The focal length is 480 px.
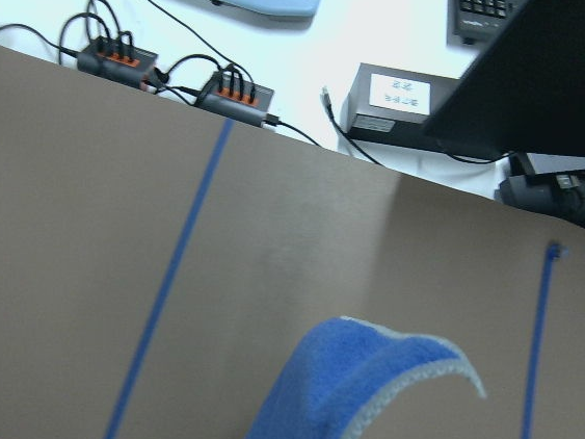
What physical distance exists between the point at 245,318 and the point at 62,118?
30.9cm

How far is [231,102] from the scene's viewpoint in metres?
0.656

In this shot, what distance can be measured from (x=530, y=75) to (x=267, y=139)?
10.97 inches

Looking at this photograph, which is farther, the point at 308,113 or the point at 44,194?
the point at 308,113

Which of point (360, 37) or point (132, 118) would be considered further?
point (360, 37)

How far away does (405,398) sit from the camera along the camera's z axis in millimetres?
492

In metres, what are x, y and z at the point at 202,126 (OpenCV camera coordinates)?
(-0.106, -0.109, 0.563)

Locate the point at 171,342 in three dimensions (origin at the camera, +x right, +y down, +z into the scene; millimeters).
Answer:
(-122, 125, 484)

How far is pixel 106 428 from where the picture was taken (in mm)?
452

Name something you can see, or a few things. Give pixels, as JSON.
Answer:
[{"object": "towel", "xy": [360, 394]}]

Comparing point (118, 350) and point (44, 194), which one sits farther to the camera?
point (44, 194)

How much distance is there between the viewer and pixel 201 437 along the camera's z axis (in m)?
0.459

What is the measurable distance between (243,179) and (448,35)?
0.454 meters

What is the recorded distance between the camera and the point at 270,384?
1.574 feet

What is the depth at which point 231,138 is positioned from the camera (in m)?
0.562

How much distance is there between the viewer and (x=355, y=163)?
22.44 inches

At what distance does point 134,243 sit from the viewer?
1.677 ft

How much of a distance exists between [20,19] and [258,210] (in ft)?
1.586
